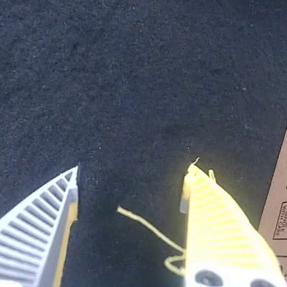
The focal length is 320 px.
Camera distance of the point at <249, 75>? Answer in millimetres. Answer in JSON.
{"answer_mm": 233}

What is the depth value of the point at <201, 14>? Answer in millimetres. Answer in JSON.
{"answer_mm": 235}

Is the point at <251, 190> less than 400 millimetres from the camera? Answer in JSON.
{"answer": true}

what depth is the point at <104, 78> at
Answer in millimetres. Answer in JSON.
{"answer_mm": 196}

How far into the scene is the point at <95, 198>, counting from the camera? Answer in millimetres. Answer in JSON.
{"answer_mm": 174}

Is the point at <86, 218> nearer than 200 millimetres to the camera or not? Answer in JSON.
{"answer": true}

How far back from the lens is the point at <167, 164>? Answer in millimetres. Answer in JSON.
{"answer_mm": 193}

